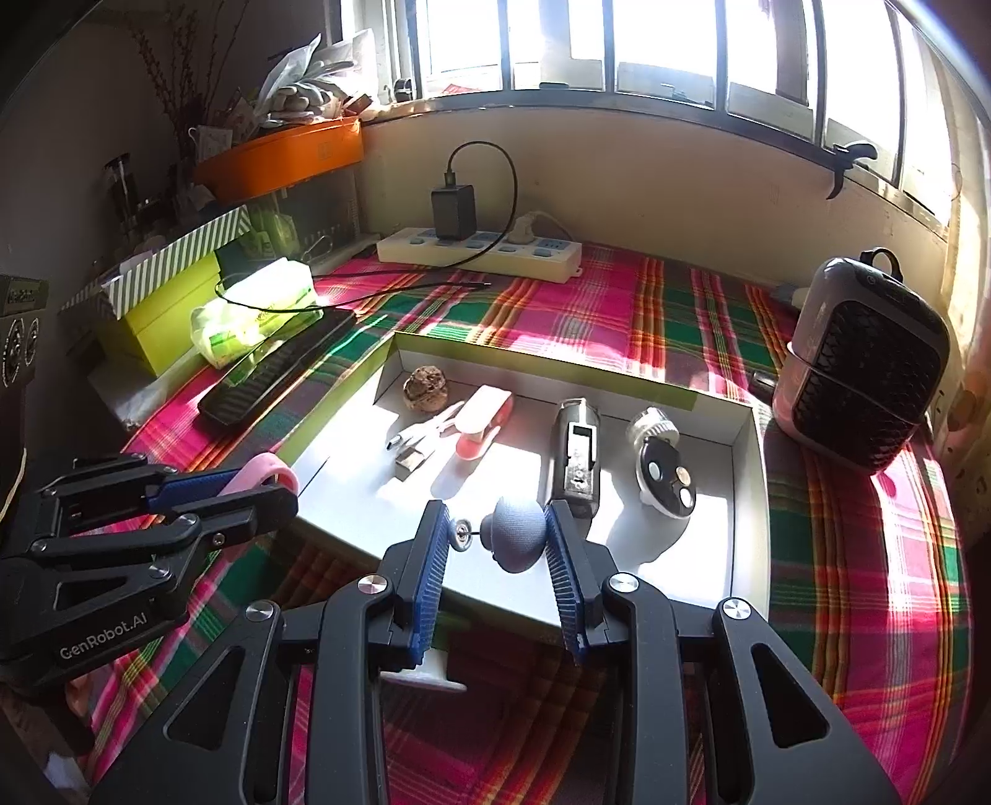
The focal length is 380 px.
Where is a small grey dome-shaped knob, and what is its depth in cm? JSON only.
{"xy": [518, 536], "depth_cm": 10.4}
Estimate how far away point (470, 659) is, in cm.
13.9
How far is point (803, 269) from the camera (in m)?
0.35
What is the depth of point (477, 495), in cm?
19.9
